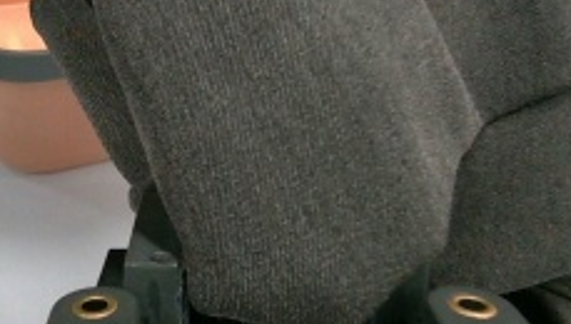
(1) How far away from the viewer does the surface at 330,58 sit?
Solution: about 0.078 m
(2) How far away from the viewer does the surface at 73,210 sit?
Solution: about 0.279 m
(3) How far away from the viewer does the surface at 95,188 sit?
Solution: about 0.292 m
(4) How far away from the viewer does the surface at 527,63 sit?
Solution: about 0.103 m
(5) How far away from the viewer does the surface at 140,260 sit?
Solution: about 0.076 m
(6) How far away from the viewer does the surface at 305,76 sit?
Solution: about 0.077 m
